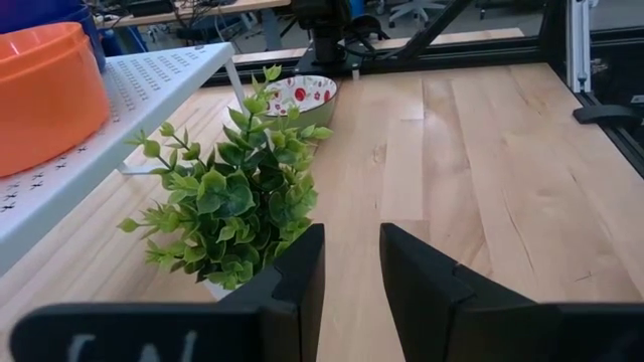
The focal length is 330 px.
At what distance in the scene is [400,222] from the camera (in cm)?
31.9

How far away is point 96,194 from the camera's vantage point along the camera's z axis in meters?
0.433

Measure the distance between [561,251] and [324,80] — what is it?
357 millimetres

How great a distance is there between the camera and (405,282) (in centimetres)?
8.0

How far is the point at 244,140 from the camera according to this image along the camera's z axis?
0.611 ft

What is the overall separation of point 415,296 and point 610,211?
32.4cm

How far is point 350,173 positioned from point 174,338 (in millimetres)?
357

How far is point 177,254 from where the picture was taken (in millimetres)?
184

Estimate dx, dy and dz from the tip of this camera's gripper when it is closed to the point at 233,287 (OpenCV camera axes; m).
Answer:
(-0.058, 0.035, 0.061)

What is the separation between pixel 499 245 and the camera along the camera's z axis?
0.282 m

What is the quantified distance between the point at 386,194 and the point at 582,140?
0.799ft

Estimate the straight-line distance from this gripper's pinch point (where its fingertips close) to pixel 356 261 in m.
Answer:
0.189

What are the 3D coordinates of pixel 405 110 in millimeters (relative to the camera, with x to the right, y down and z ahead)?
(119, -110, 483)

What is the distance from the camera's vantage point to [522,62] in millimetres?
548

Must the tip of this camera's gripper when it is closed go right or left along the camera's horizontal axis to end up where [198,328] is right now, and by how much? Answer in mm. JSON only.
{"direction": "left", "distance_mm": 24}

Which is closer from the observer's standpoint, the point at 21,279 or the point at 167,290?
the point at 167,290

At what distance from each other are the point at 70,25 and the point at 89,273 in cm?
23.9

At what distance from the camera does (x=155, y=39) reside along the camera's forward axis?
9.418 ft

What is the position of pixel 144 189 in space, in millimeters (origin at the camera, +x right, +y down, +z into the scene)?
(-236, 7, 424)

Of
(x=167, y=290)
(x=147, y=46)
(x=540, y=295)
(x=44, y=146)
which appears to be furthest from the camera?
(x=147, y=46)

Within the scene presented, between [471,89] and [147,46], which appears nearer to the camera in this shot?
[471,89]

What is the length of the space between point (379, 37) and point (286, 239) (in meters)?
0.674

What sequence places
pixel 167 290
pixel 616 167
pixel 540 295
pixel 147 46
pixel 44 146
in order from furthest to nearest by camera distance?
pixel 147 46 → pixel 616 167 → pixel 167 290 → pixel 540 295 → pixel 44 146

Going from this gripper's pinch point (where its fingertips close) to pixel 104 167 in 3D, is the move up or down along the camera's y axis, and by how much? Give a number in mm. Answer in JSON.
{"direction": "up", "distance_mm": 29}

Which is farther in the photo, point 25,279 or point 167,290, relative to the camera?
point 25,279

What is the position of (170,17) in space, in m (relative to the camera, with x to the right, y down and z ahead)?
(-0.943, -1.020, 1.973)

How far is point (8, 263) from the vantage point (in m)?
0.139
